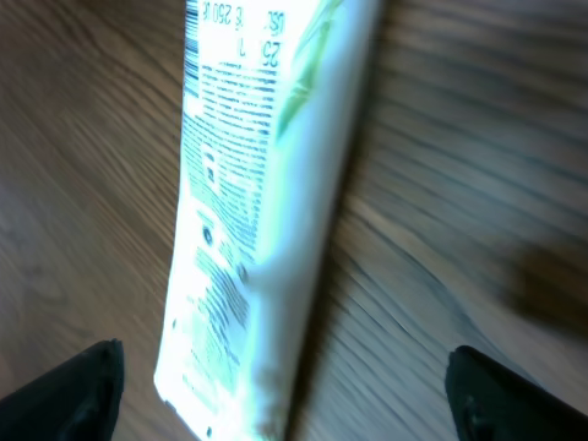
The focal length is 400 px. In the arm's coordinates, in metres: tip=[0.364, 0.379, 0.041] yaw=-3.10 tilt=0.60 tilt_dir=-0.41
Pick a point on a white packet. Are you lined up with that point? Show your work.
White packet: at (275, 56)
Where the gripper would land if lowered straight down: (359, 301)
Error right in the picture ≈ -0.007 m
Error up in the picture ≈ 0.071 m
Picture right, in the arm's axes = (cos(yaw), sin(yaw)) = (cos(-3.10), sin(-3.10)) = (-0.999, -0.042)
Picture up, in the arm's axes = (-sin(yaw), cos(yaw)) = (0.042, -0.999)
Move = error right × picture right + error up × picture up = -0.007 × (-0.999, -0.042) + 0.071 × (0.042, -0.999) = (0.010, -0.071) m
Target = tip + move = (0.364, 0.379) + (0.010, -0.071) = (0.374, 0.308) m
Length of the move = √(0.010² + (-0.071)²) = 0.072 m
Lined up (within 0.02 m)? 0.072 ≥ 0.02, so no
